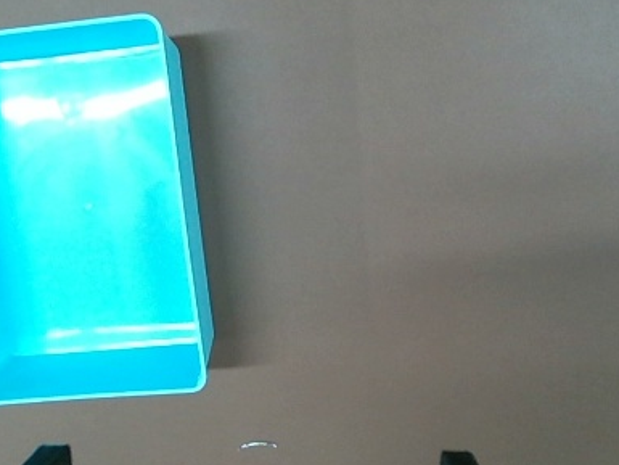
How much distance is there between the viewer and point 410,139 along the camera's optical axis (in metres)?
0.607

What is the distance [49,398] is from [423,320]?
0.366m

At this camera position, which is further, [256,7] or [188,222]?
[256,7]

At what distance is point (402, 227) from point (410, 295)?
0.070 meters

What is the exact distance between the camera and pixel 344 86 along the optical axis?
600 millimetres

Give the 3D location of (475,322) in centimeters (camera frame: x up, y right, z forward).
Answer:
(-9.2, 16.9, 63.7)

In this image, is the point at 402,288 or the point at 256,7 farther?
the point at 402,288

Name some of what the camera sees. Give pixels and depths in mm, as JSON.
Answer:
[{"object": "bin", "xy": [42, 203], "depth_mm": 624}]

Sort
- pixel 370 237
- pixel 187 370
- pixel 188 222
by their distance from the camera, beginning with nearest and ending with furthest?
pixel 188 222 < pixel 187 370 < pixel 370 237

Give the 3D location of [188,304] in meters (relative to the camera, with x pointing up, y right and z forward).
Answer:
(-0.075, -0.124, 0.639)

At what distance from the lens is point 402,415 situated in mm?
655

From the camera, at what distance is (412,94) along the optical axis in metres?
0.600

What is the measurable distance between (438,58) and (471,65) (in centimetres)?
3.2

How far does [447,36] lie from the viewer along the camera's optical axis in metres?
0.591

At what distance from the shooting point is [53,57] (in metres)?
0.599

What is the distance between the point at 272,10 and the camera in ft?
1.931

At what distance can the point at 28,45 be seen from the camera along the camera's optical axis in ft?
1.802

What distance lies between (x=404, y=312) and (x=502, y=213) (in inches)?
5.46
